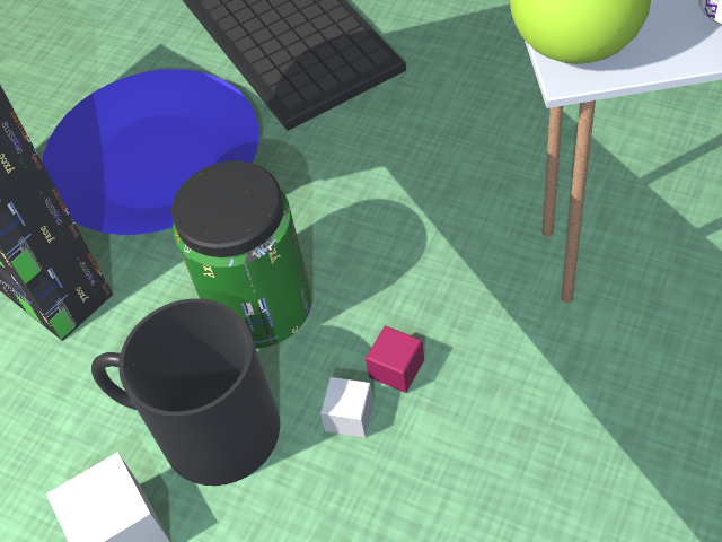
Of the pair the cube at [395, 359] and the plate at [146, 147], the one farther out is the plate.
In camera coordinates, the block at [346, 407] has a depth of 73.7 cm.
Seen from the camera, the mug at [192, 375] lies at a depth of 77.8 cm.
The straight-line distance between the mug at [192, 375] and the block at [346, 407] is 12.6 cm.
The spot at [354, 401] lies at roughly 73.9 cm from the camera.
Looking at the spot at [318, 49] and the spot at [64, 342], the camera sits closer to the spot at [64, 342].
